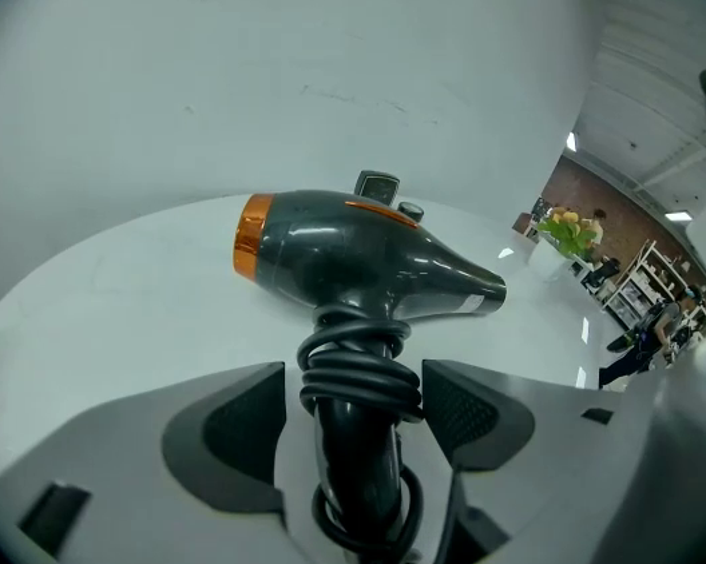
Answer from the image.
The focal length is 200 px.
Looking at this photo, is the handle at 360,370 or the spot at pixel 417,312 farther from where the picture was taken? the spot at pixel 417,312
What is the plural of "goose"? Geese
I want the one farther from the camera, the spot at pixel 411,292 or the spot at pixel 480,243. the spot at pixel 480,243
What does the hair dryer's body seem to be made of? It seems to be made of glossy plastic.
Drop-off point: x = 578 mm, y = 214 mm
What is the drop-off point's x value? The drop-off point's x value is 578 mm.
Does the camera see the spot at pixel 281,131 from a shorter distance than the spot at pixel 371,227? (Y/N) N
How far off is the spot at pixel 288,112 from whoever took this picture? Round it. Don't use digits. nine inches
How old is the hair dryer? The photo can't show how old the hair dryer is.
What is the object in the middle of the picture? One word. Hairdryer
